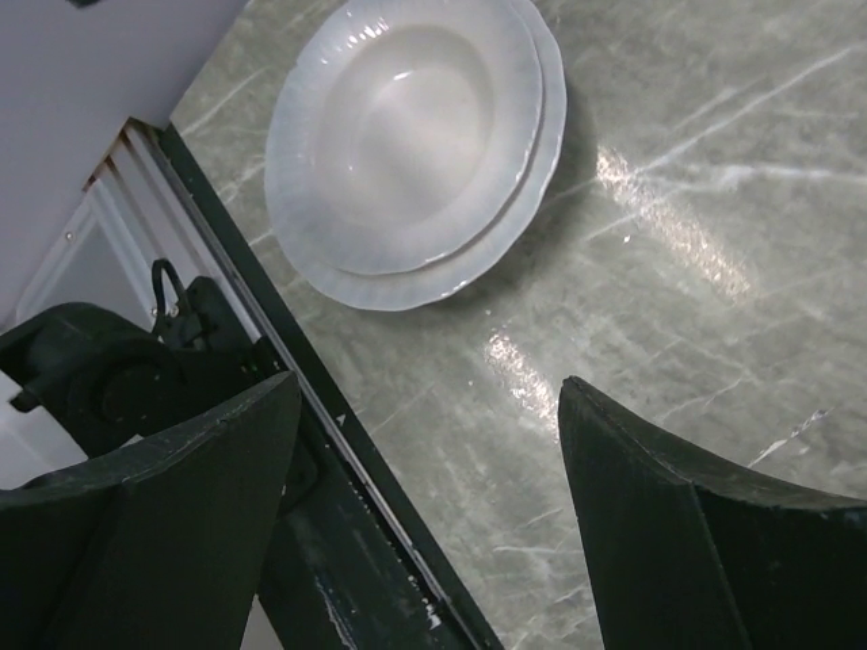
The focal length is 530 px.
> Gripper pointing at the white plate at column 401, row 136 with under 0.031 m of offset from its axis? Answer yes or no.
no
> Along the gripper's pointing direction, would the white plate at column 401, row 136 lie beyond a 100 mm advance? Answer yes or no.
yes
